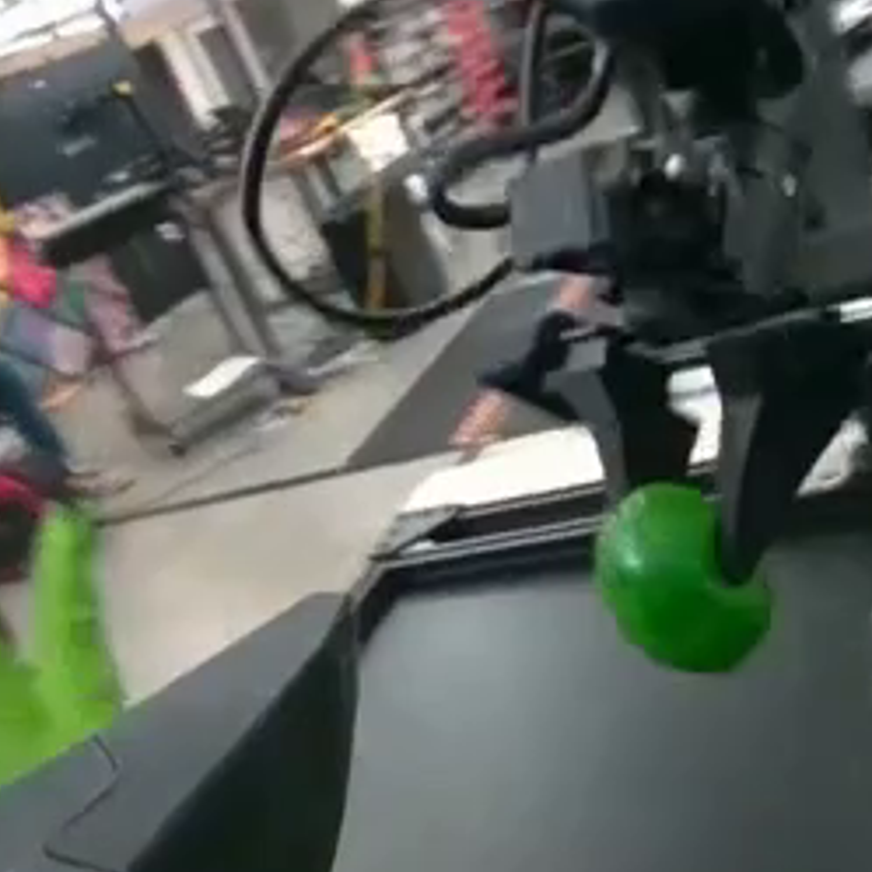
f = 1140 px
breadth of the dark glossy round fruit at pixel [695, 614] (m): 0.037
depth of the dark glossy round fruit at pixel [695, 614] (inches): 14.2
